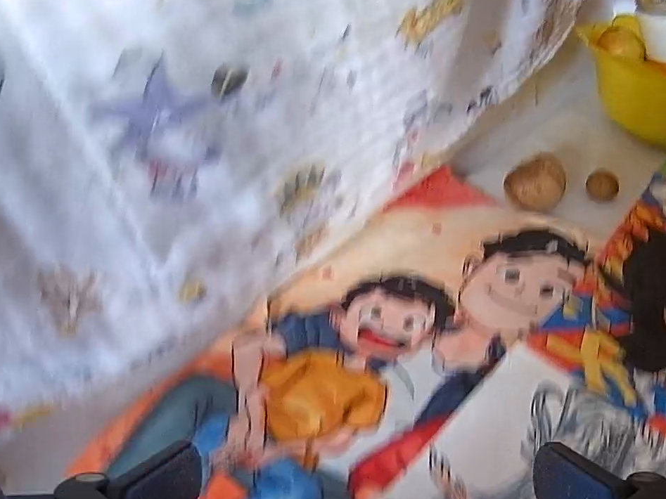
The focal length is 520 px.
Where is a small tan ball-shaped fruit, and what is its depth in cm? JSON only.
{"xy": [536, 182], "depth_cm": 37.8}
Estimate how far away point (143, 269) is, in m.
0.237
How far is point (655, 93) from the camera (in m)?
0.394
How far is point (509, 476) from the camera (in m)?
0.251
